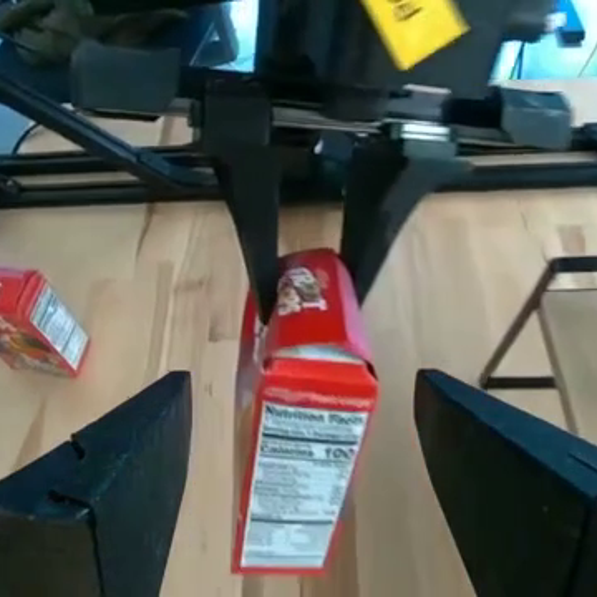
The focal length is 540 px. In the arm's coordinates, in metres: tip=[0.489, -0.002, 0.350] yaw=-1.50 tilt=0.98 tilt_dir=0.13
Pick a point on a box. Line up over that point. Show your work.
Box: at (302, 435)
Where the gripper would land: (316, 531)
Error right in the image ≈ -0.003 m
Error up in the image ≈ 0.022 m
Image right, in the arm's axes = (cos(yaw), sin(yaw)) = (cos(-1.50), sin(-1.50)) = (0.071, -0.997)
Image up, in the arm's axes = (-sin(yaw), cos(yaw)) = (0.997, 0.071)
Move = error right * image right + error up * image up = -0.003 * (0.071, -0.997) + 0.022 * (0.997, 0.071) = (0.022, 0.005) m
Goal = tip + move = (0.489, -0.002) + (0.022, 0.005) = (0.511, 0.003) m
Length of the move = sqrt(0.022^2 + 0.005^2) = 0.023 m
Lined up already (within 0.02 m)? 0.023 >= 0.02, so no
